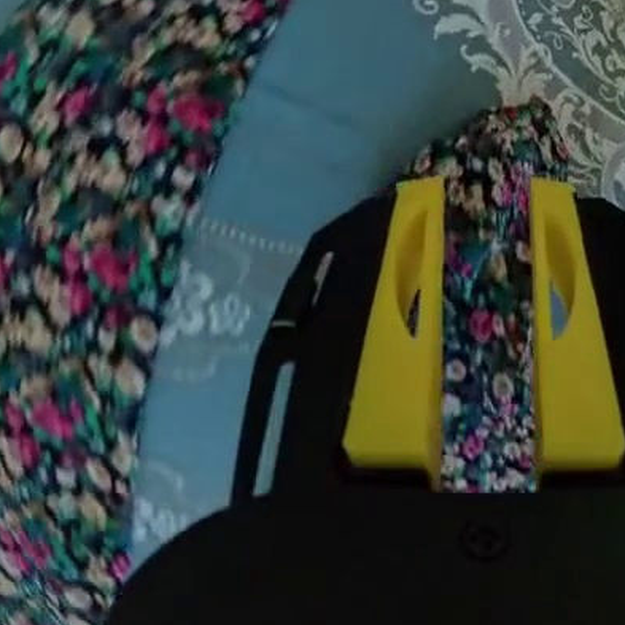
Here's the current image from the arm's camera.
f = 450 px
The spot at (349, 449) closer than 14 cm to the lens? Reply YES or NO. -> YES.
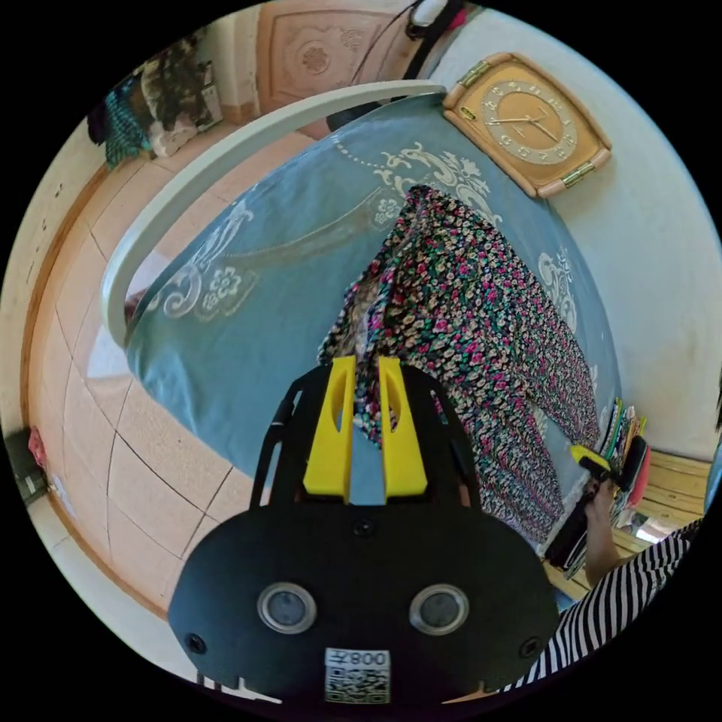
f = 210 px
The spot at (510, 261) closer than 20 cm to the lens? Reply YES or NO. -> NO.
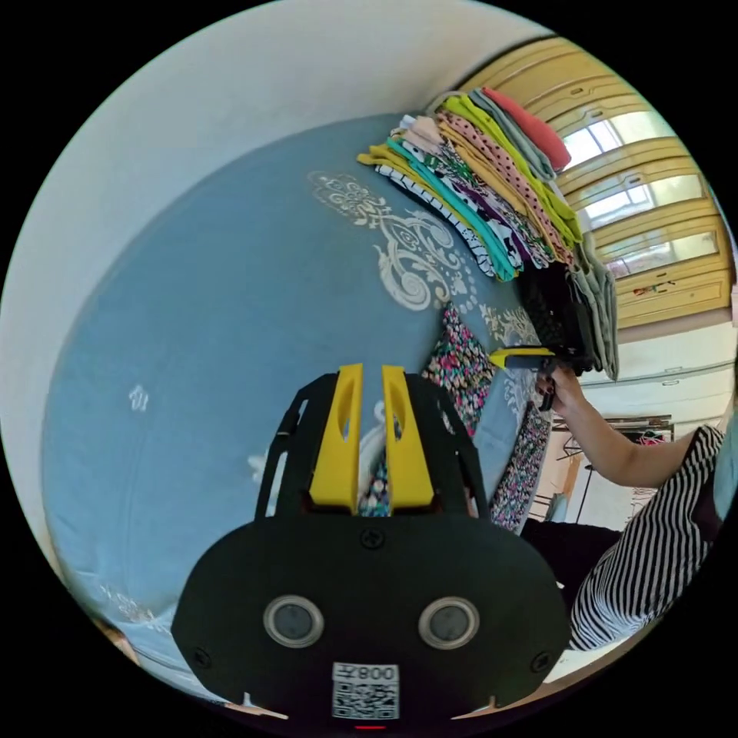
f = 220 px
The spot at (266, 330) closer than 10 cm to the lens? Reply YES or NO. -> NO.
